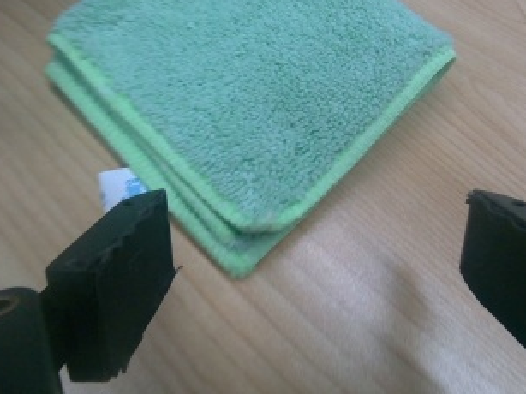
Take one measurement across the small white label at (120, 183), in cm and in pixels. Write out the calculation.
Real span ≈ 1.4 cm
Edges: (101, 194), (134, 176)
Span in pixels = √((134 − 101)² + (194 − 176)²) = 38 px
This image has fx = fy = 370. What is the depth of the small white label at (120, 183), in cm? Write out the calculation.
Depth = focal length × real span ÷ span in pixels = 370 × 1.4 ÷ 38 = 13.6 cm
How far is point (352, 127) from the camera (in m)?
0.134
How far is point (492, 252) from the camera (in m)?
0.083
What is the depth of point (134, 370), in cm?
11.4
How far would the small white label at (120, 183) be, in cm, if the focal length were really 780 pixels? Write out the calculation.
Depth = focal length × real span ÷ span in pixels = 780 × 1.4 ÷ 38 = 28.7 cm
